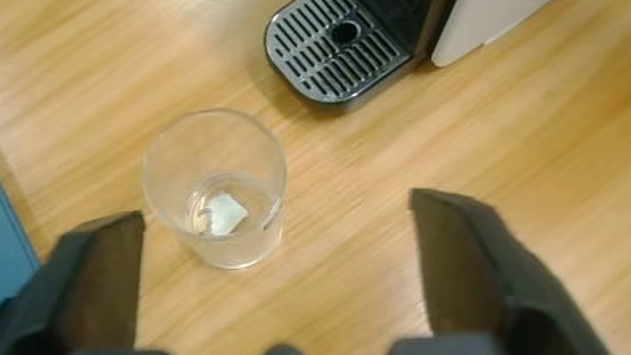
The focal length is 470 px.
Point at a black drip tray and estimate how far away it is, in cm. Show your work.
Position in the image: (328, 43)
Edge pixels: (291, 85), (369, 12)
Span in pixels = sqrt((369 - 291)**2 + (85 - 12)**2) = 107 px
Actual span ~ 7.3 cm
Depth = focal length * actual span / span in pixels = 470 * 7.3 / 107 = 32.1 cm
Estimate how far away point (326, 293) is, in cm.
30.1
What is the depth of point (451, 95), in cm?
32.9
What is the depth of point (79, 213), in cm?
31.8
